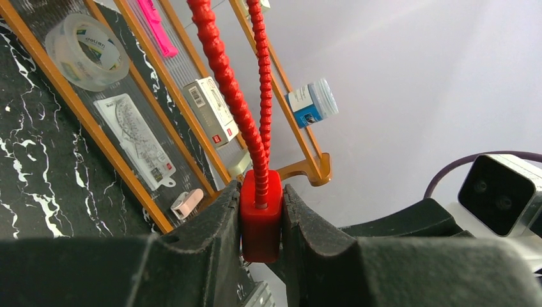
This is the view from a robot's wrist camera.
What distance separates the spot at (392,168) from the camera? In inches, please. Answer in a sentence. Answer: The spot at (392,168) sits about 24.2 inches away.
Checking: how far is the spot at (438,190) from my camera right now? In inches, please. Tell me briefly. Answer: 22.7 inches.
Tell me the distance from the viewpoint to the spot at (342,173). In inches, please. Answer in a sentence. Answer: I'd say 25.9 inches.
